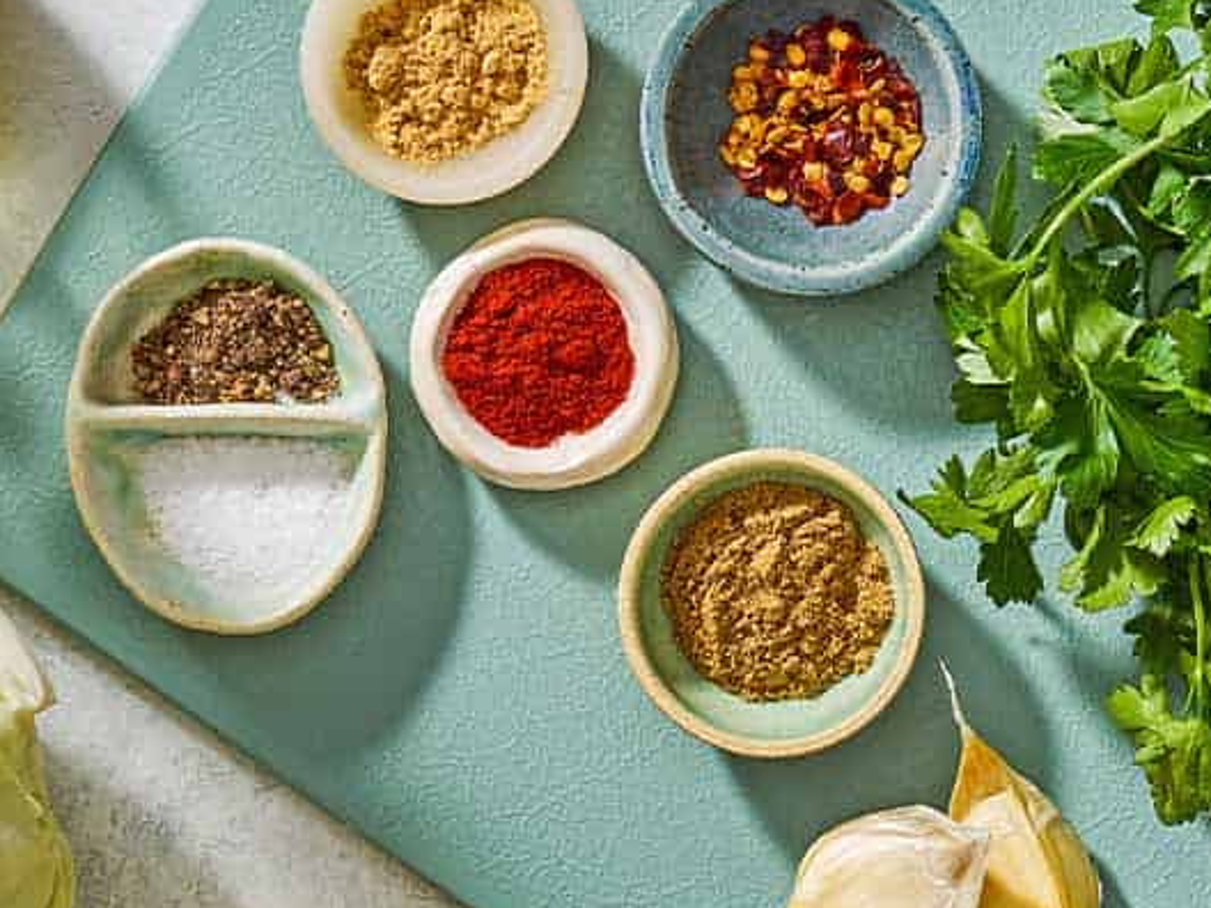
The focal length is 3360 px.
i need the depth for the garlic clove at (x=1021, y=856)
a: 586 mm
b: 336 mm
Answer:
a
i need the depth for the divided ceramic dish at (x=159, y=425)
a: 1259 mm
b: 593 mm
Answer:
b
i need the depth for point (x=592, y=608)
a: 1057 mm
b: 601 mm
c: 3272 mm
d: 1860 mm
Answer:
b
